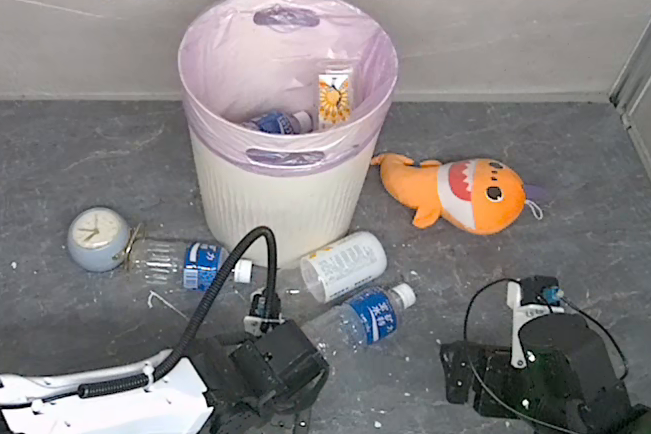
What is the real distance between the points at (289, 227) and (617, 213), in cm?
52.9
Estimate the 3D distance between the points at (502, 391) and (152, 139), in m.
0.661
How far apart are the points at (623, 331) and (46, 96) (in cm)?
95.5
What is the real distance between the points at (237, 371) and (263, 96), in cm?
51.1
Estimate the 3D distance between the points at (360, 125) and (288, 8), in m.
0.236
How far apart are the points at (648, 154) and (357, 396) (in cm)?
69.5
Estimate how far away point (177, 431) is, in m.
0.581
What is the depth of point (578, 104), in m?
1.236
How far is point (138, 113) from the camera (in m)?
1.219
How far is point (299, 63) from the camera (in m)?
1.013
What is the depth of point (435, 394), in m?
0.906
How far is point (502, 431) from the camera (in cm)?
88.2
